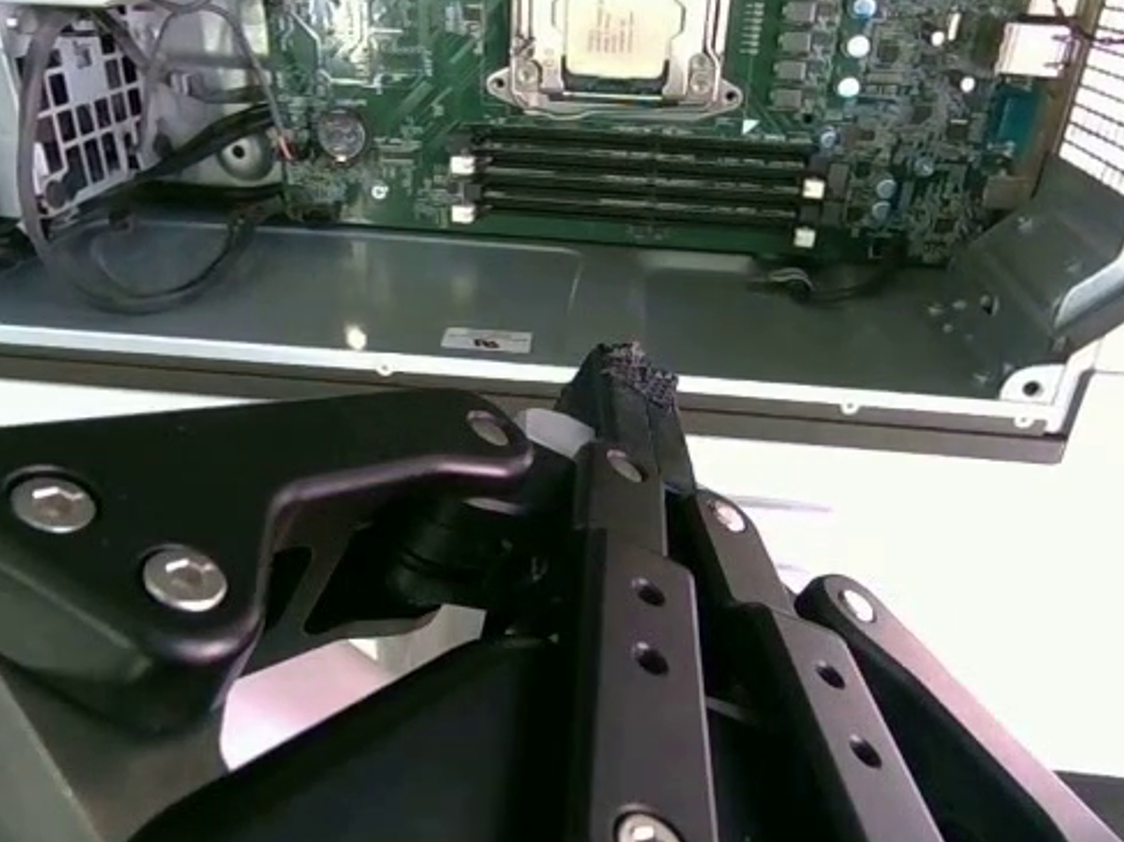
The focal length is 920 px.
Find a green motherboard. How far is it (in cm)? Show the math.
Position in the image: (795, 84)
Opposite edges: (278, 87), (1062, 87)
Apparent size = 1062 - 278 = 784 px
Physical size ≈ 30.8 cm
Depth = focal length · physical size / apparent size = 920 · 30.8 / 784 = 36.1 cm
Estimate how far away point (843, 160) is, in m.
0.373
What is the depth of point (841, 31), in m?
0.348
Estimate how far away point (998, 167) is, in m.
0.363
